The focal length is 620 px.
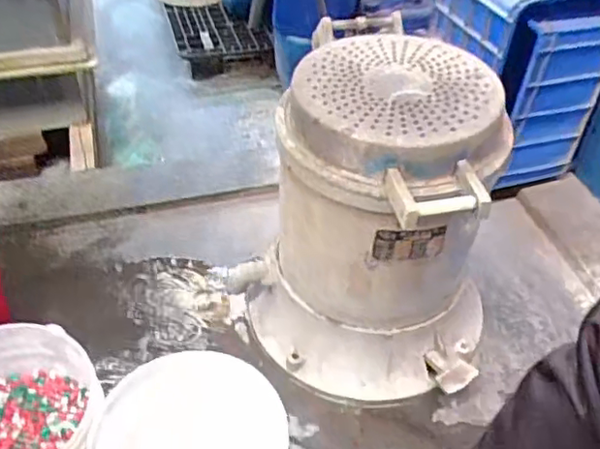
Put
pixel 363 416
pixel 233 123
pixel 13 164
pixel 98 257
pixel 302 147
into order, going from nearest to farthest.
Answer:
pixel 302 147
pixel 363 416
pixel 98 257
pixel 13 164
pixel 233 123

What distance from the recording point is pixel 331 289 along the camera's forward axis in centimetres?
132.9

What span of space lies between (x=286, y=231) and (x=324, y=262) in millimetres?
102

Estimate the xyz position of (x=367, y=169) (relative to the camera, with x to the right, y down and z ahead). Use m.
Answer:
(0.122, -0.099, 1.115)

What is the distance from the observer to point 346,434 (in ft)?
4.462

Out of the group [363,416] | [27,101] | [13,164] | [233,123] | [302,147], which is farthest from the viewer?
[233,123]

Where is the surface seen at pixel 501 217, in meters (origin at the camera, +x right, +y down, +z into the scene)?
(0.634, -0.023, 1.955)

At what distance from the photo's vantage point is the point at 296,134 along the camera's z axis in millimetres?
1172

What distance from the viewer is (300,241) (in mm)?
1278

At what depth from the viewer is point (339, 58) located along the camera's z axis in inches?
49.03

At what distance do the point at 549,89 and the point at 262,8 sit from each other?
1.201 metres

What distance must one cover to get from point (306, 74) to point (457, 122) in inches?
12.04

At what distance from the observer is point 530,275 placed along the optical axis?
180.2 centimetres

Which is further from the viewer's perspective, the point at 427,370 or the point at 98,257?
the point at 98,257

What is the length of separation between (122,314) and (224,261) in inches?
13.65

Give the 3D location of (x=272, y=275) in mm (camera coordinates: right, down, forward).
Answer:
(-65, 122, 1487)

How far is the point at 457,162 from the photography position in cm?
111.7

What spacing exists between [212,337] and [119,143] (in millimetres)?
984

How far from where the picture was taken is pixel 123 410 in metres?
1.032

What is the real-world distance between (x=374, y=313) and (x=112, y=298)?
729 mm

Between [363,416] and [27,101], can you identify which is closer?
[363,416]

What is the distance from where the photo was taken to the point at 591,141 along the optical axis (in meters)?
1.934

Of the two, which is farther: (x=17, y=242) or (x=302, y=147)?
(x=17, y=242)
